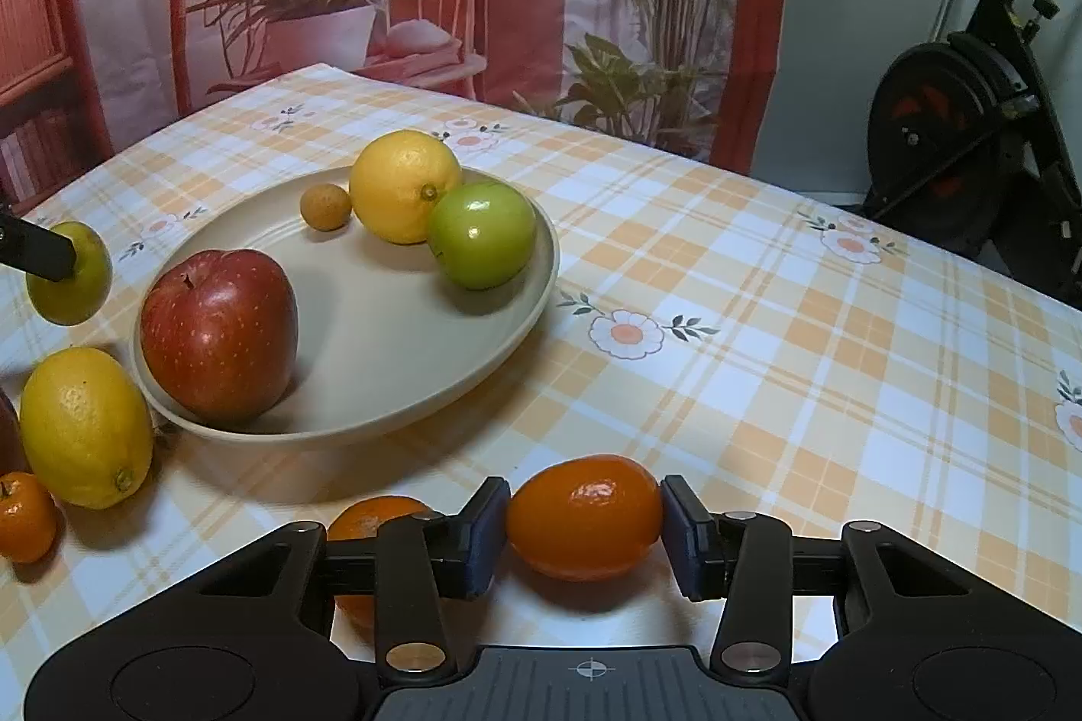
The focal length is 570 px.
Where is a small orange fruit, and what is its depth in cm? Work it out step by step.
Pixel: (587, 517)
Opposite edges: (574, 459), (594, 580)
Span in pixels = sqrt((594 - 574)**2 + (580 - 459)**2) = 123 px
True span ~ 2.9 cm
Depth = focal length * true span / span in pixels = 570 * 2.9 / 123 = 13.4 cm
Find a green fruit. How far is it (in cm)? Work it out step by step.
Pixel: (481, 227)
Opposite edges: (438, 259), (531, 205)
Span in pixels = sqrt((531 - 438)**2 + (259 - 205)**2) = 108 px
True span ~ 4.5 cm
Depth = focal length * true span / span in pixels = 570 * 4.5 / 108 = 23.8 cm
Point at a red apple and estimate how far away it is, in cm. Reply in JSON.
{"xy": [218, 321], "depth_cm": 15.1}
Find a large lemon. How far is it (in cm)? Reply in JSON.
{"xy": [401, 176], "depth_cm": 23.8}
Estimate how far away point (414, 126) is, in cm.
40.6
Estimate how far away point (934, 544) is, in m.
0.165
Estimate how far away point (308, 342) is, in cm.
22.3
